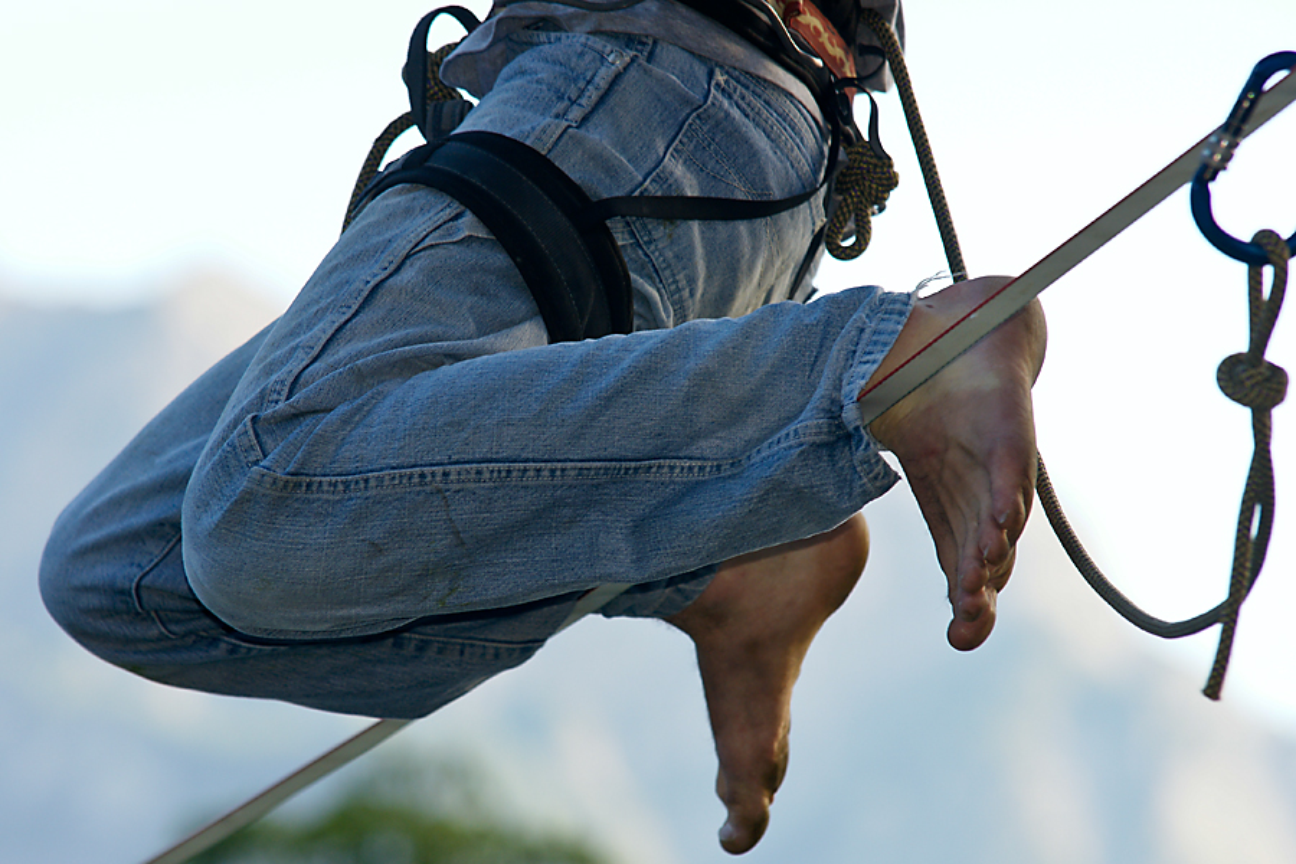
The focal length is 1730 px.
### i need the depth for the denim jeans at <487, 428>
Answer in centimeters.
87.5

